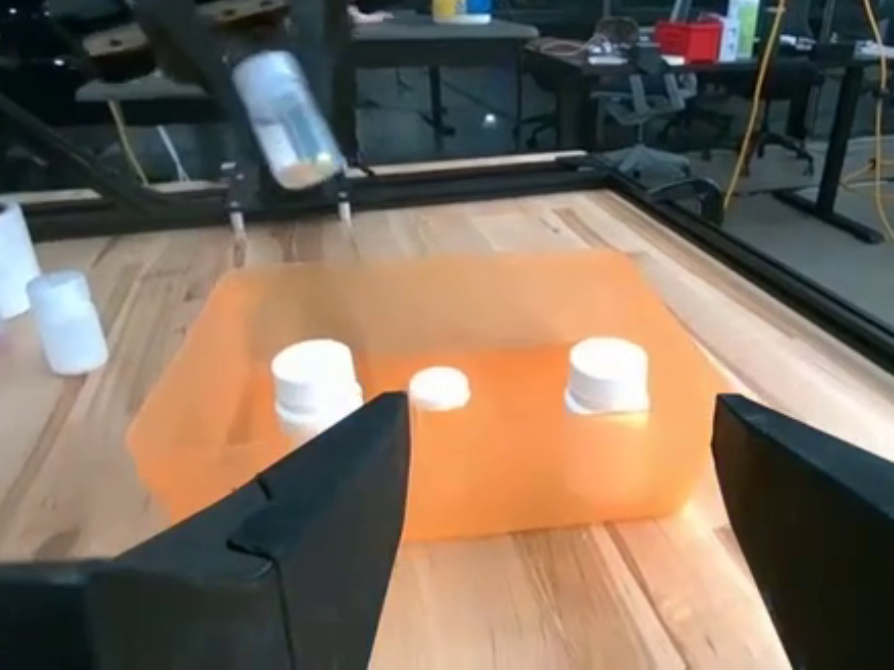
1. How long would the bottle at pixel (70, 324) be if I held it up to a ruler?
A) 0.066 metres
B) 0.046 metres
A
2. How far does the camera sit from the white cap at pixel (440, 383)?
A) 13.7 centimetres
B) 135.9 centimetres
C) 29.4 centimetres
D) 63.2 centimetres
C
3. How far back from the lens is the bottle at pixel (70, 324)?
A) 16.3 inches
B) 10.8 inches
A
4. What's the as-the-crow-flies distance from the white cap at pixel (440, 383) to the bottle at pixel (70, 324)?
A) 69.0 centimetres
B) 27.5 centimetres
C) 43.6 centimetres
B
